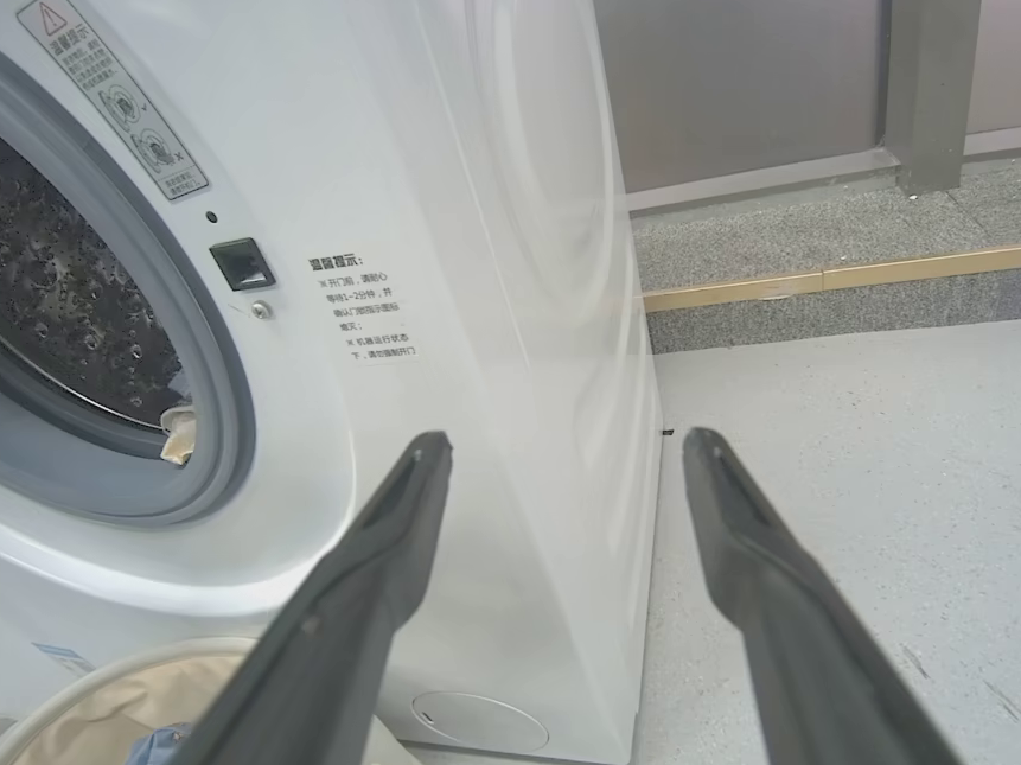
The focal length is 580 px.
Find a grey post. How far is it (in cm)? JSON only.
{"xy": [936, 81], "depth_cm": 89.8}
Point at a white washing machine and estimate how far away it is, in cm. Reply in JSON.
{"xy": [230, 158], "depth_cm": 21.2}
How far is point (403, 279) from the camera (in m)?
0.228
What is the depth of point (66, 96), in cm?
22.7
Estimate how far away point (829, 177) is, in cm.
105.5
